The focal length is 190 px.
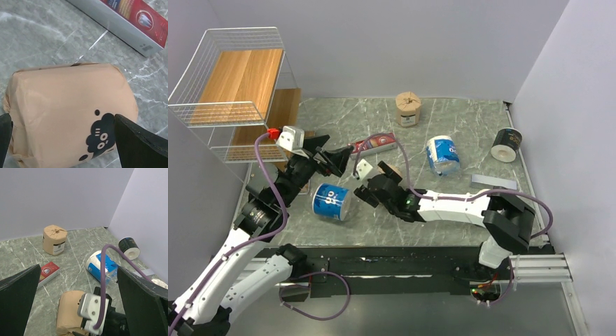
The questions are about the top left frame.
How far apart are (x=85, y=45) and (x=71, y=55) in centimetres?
3.0

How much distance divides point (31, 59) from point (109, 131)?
14.7cm

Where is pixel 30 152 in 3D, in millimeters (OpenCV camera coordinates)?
(-44, 56, 149)

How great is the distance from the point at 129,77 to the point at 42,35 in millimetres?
161

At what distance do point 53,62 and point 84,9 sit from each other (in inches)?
3.97

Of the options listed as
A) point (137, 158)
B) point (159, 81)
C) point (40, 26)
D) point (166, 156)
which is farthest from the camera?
point (159, 81)

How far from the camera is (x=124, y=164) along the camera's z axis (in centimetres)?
11.8

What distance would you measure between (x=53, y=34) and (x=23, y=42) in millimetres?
48

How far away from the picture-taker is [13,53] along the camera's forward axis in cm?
25.0

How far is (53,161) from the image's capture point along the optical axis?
158 millimetres

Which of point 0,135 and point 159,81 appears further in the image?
point 159,81

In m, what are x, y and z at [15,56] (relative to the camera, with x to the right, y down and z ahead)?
(-0.092, -0.036, 0.250)

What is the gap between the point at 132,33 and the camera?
311 millimetres

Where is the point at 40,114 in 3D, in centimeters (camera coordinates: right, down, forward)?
(-3.6, 2.5, 15.4)

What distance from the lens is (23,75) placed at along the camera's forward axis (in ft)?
0.55

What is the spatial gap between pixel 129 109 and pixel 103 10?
6.62 inches

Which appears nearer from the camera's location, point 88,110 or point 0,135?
point 0,135

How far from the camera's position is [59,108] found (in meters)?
0.16

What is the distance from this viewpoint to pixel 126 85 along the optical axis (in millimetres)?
201

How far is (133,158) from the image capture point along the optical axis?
4.05 inches

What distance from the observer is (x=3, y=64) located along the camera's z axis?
24.1cm

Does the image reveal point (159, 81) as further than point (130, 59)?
Yes

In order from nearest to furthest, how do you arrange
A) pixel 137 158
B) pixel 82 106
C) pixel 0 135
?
pixel 137 158, pixel 0 135, pixel 82 106
